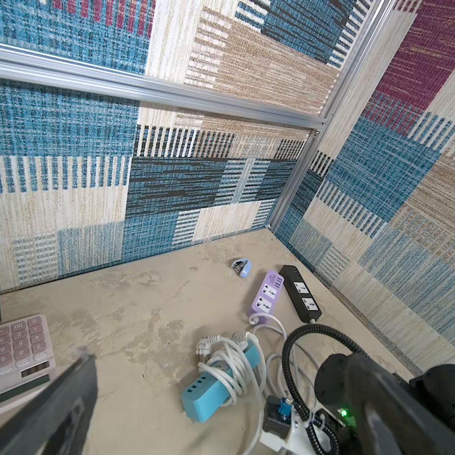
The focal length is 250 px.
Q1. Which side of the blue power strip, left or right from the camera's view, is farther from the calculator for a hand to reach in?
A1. Right.

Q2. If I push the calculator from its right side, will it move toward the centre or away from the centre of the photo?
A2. Away from the centre.

